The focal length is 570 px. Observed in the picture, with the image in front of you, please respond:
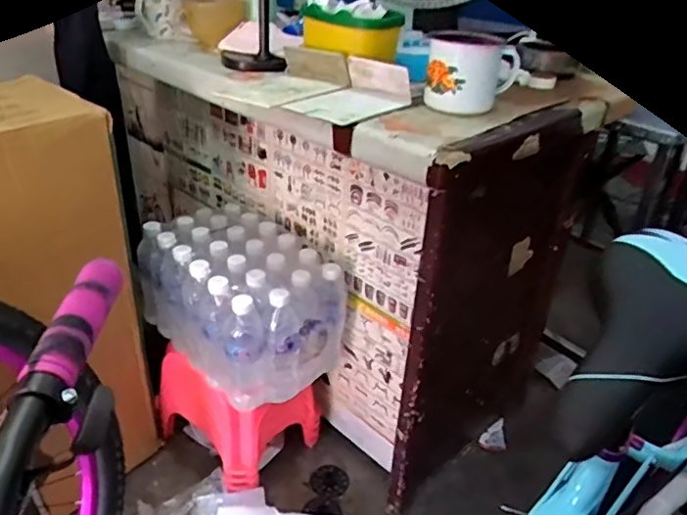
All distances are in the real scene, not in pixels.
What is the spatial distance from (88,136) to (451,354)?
0.732 metres

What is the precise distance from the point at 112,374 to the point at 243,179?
45.4cm

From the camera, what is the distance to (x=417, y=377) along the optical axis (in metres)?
0.907

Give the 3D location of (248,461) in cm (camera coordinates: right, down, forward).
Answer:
(-17.8, 38.1, 106.6)

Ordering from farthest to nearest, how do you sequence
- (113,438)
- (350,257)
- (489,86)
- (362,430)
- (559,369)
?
(559,369) > (362,430) > (350,257) > (113,438) > (489,86)

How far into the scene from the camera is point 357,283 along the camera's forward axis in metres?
1.024

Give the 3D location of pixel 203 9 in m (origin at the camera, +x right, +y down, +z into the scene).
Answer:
(-0.260, -0.460, 1.058)

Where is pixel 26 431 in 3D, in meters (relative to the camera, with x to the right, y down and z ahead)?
(-0.179, 0.098, 0.323)

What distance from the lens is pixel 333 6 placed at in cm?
84.0

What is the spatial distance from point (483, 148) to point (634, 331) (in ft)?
0.963

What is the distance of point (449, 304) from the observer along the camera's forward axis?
3.399 feet

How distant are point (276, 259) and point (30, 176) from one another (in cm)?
38.8

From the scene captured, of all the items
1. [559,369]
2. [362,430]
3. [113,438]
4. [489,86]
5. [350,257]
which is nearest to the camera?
[489,86]

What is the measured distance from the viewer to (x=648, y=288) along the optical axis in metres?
0.578

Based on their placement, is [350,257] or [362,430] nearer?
[350,257]

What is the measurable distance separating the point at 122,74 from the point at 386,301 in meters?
0.924

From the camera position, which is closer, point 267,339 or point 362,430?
point 267,339

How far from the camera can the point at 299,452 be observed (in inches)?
48.10

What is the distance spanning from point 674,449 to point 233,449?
0.714 metres

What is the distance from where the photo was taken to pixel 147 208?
1.575 metres

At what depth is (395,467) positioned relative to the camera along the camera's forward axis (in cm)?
104.8

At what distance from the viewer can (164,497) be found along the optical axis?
1.129 metres

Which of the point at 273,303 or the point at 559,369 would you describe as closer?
the point at 273,303
